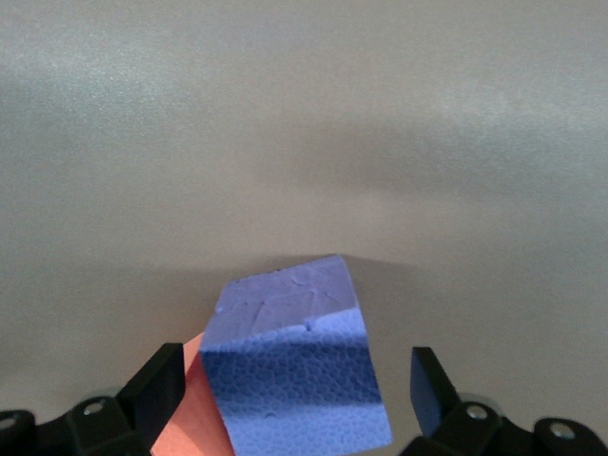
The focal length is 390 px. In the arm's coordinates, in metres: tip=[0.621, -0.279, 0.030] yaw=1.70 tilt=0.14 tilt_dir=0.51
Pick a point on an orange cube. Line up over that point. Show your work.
Orange cube: at (191, 422)
Where the gripper would land: (298, 366)
Gap right in the picture ≈ -0.039 m
Gap up in the picture ≈ -0.006 m
Picture right, in the arm's axes = (cos(yaw), sin(yaw)) = (cos(1.70), sin(1.70)) = (-0.129, 0.992)
Picture up, in the arm's axes = (-sin(yaw), cos(yaw)) = (-0.992, -0.129)
Move = gap right × picture right + gap up × picture up = -0.039 × (-0.129, 0.992) + (-0.006) × (-0.992, -0.129) = (0.011, -0.038) m
New position = tip + move = (0.621, -0.279) + (0.011, -0.038) = (0.632, -0.317) m
Distance to move = √(0.011² + (-0.038)²) = 0.040 m
Lined up before moving (within 0.02 m)? 0.040 ≥ 0.02, so no
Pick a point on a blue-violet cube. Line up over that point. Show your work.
Blue-violet cube: at (296, 366)
Where the gripper would land: (298, 366)
Gap right in the picture ≈ 0.000 m
Gap up in the picture ≈ 0.017 m
Picture right, in the arm's axes = (cos(yaw), sin(yaw)) = (cos(1.70), sin(1.70)) = (-0.129, 0.992)
Picture up, in the arm's axes = (-sin(yaw), cos(yaw)) = (-0.992, -0.129)
Move = gap right × picture right + gap up × picture up = 0.000 × (-0.129, 0.992) + 0.017 × (-0.992, -0.129) = (-0.017, -0.002) m
New position = tip + move = (0.621, -0.279) + (-0.017, -0.002) = (0.604, -0.281) m
Distance to move = √((-0.017)² + (-0.002)²) = 0.017 m
Lined up before moving (within 0.02 m)? 0.017 < 0.02, so yes
